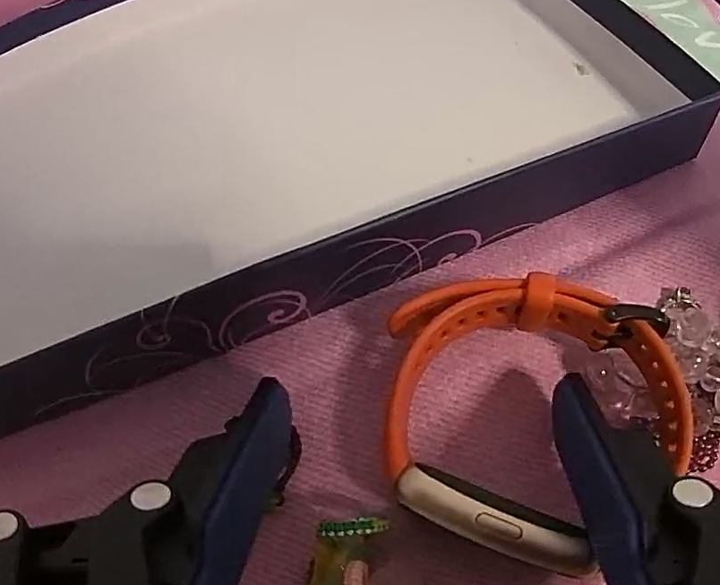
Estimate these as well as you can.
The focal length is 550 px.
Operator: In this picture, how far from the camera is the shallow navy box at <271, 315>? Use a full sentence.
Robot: In this image, the depth of the shallow navy box at <271, 315> is roughly 13.4 cm.
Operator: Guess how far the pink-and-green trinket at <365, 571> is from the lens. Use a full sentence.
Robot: Along the camera's viewing axis, the pink-and-green trinket at <365, 571> is 8.8 cm out.
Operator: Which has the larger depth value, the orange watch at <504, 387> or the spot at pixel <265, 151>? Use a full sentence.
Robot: When the orange watch at <504, 387> and the spot at pixel <265, 151> are compared by camera distance, the farther is the spot at pixel <265, 151>.
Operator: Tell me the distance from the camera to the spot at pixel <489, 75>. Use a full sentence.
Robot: The camera's distance to the spot at pixel <489, 75> comes out to 19.1 cm.
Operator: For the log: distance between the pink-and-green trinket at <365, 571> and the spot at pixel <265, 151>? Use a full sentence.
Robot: As the crow flies, the pink-and-green trinket at <365, 571> to the spot at pixel <265, 151> is 13.3 cm.
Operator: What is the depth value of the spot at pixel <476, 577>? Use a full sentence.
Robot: In camera coordinates, the spot at pixel <476, 577> has a depth of 10.7 cm.
